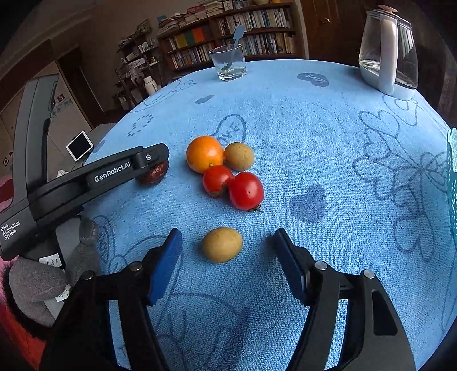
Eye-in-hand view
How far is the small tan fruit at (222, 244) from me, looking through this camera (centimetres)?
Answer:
10.8 cm
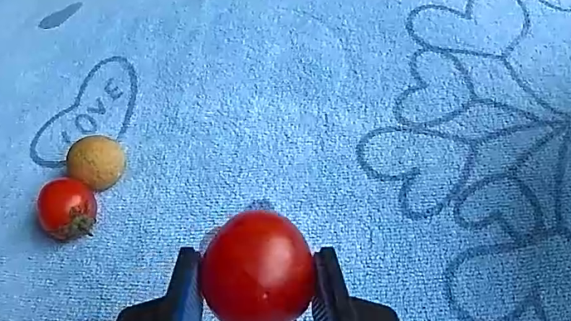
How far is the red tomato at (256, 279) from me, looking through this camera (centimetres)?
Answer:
10.8 cm
